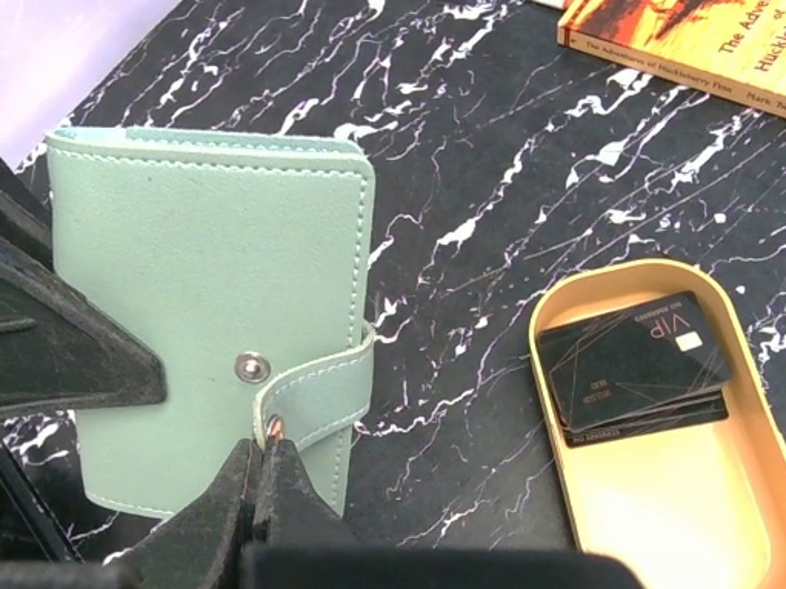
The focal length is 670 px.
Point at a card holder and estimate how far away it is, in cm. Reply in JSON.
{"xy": [206, 260], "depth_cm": 15.6}
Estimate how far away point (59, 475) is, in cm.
49.6
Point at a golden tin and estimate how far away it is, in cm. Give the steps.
Position in the image: (683, 537)
Endpoints: (561, 491), (769, 411)
Apparent size = √((769 - 561)² + (491 - 411)²) = 223 px
True size ≈ 10.6 cm
Distance = focal length × true size / apparent size = 670 × 10.6 / 223 = 31.8 cm
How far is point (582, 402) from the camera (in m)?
0.363
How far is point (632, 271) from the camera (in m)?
0.369
